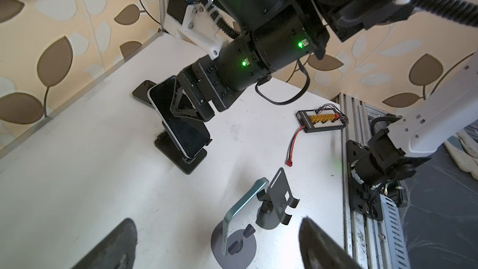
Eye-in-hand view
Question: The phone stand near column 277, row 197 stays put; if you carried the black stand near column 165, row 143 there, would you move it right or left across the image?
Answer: right

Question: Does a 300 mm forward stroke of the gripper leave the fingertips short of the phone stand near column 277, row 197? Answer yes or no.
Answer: no

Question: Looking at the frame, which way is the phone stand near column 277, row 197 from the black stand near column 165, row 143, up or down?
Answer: down

